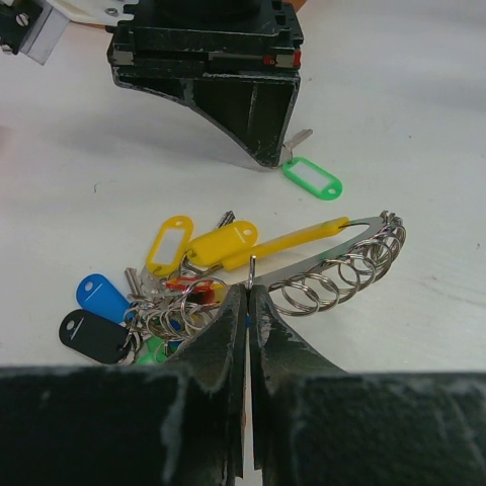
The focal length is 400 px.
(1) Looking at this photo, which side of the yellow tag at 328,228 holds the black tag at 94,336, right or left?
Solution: left
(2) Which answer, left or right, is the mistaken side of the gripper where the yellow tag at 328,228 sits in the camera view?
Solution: left
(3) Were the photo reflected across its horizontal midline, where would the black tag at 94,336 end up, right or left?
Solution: left
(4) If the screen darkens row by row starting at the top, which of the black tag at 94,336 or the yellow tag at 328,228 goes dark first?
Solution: the yellow tag
